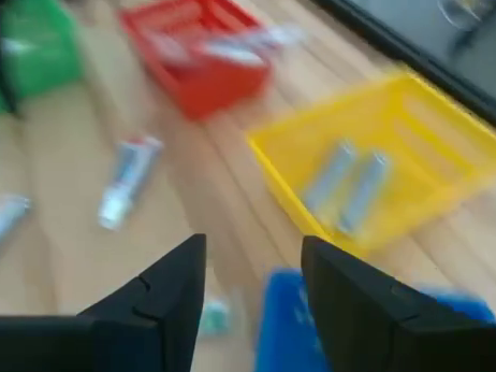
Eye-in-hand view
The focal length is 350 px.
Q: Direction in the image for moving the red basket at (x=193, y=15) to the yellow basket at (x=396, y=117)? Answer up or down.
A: down
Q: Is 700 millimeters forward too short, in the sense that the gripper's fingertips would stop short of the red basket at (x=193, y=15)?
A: No.
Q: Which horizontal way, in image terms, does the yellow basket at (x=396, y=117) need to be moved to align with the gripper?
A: left
